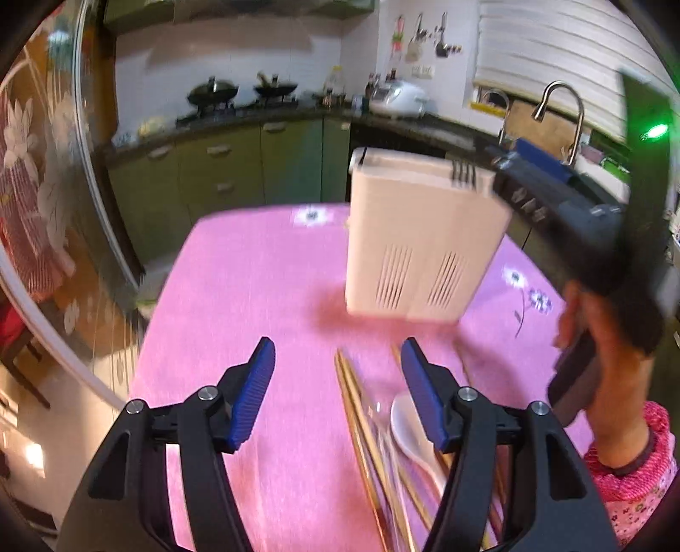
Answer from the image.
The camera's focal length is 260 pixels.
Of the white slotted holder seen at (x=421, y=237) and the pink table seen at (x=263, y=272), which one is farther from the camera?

pink table

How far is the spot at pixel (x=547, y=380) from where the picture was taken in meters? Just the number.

0.209

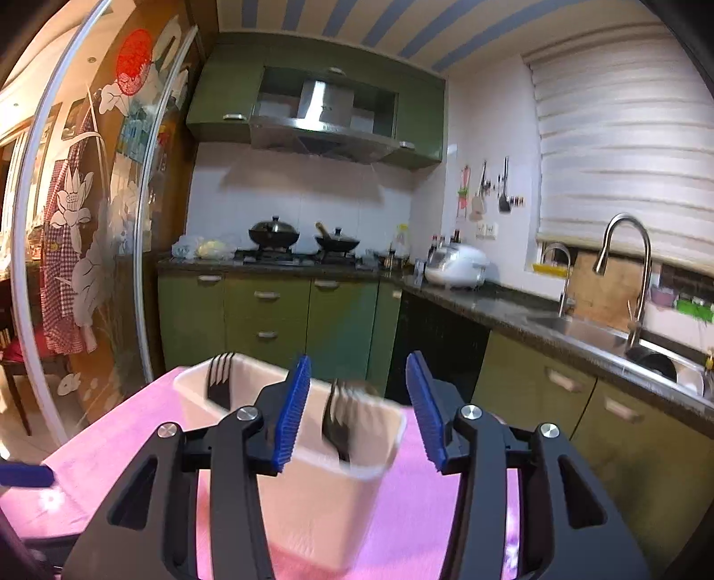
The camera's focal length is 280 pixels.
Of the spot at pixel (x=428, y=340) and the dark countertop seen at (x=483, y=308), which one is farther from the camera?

spot at pixel (x=428, y=340)

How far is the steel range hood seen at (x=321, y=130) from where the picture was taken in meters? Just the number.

1.391

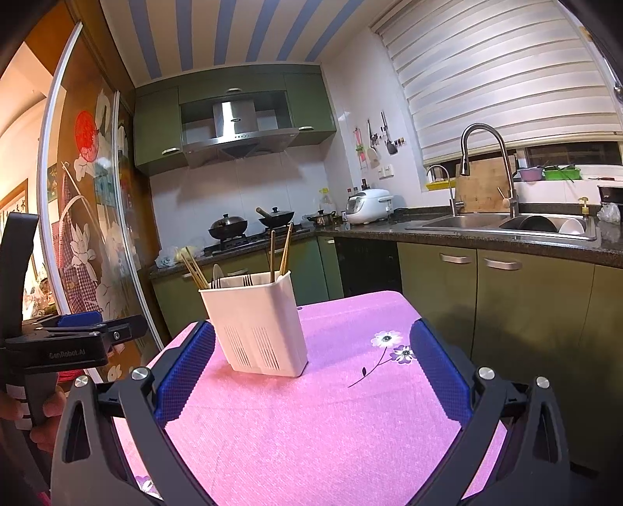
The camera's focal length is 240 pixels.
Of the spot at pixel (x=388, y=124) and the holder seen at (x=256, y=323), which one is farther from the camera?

spot at pixel (x=388, y=124)

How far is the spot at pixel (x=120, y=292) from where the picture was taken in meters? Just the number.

0.953

